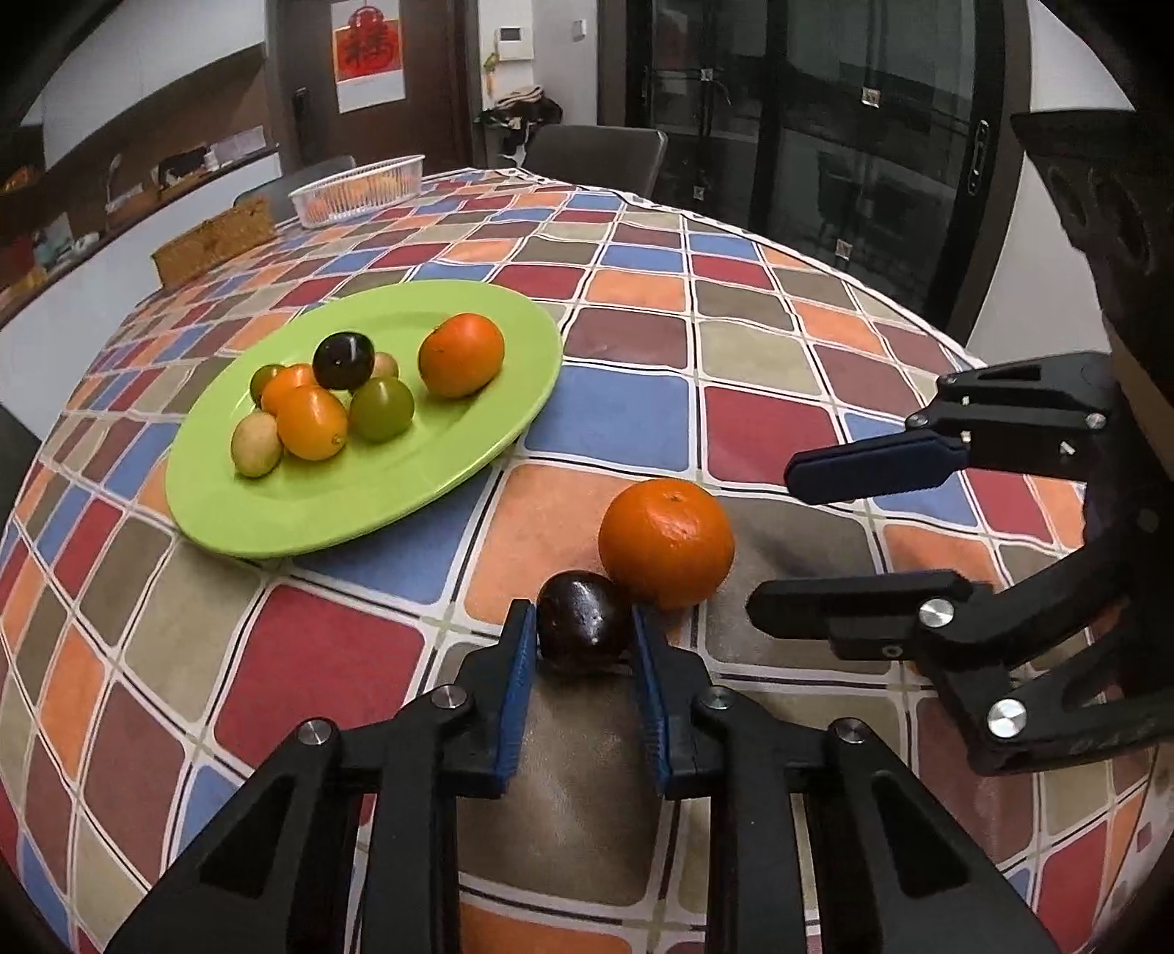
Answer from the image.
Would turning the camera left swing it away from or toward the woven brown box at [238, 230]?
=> toward
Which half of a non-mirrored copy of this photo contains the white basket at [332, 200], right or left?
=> left
